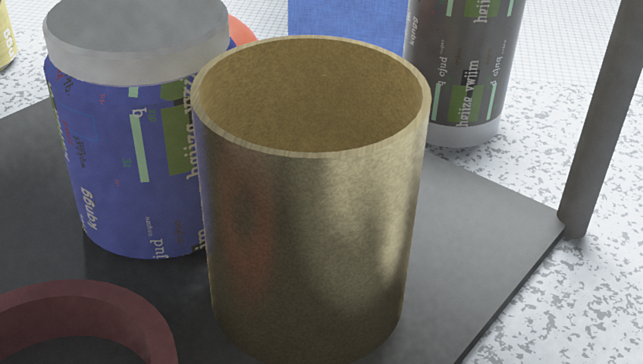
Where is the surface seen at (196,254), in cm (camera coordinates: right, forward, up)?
(-5.9, 33.1, -3.4)

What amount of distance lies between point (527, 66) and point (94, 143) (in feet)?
6.250

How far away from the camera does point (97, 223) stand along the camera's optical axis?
1.033 feet

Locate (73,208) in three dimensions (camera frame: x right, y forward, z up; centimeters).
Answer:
(-12.6, 35.5, -1.4)

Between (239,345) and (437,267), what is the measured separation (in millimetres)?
102

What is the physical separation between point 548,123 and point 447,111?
0.082m

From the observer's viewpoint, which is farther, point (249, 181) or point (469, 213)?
point (469, 213)

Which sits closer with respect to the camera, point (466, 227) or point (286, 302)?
point (286, 302)

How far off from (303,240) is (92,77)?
0.106 metres

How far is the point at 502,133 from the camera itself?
434 mm

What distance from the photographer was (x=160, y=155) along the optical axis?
286 millimetres

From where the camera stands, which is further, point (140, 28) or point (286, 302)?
point (140, 28)

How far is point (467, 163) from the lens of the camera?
408 millimetres

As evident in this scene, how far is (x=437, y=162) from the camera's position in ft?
1.295

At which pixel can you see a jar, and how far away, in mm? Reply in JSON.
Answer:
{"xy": [133, 116], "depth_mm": 272}

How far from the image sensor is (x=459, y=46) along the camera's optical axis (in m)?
0.380

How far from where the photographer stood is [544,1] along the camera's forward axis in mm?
2408

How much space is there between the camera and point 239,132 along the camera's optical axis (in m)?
0.293
